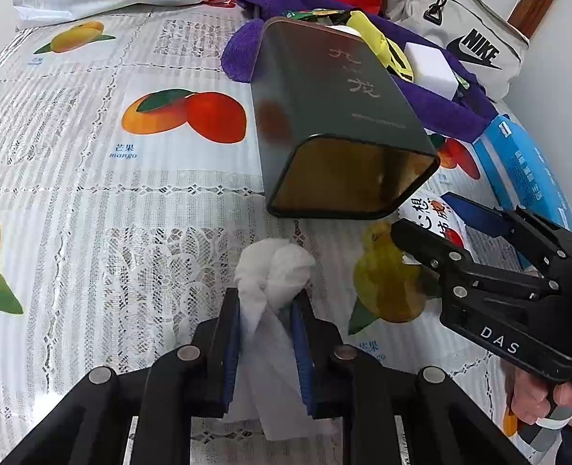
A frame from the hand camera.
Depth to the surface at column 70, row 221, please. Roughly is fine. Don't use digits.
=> Five inches
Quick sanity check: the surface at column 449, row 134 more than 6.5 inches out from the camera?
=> Yes
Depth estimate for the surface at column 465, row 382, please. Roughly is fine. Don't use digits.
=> Six inches
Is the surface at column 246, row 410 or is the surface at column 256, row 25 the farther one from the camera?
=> The surface at column 256, row 25
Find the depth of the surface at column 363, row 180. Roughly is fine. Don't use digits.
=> Five inches
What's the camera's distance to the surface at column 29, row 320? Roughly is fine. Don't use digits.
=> Four inches
